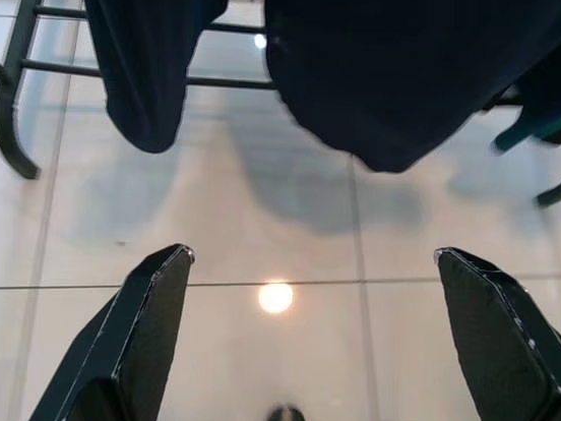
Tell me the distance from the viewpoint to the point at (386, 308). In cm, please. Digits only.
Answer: 69.9
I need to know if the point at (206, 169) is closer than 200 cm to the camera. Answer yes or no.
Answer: yes
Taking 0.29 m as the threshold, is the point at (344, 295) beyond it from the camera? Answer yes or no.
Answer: yes
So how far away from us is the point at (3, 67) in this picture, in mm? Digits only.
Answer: 640
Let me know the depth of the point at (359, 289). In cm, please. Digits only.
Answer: 71.1
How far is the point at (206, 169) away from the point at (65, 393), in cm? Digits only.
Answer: 74.4
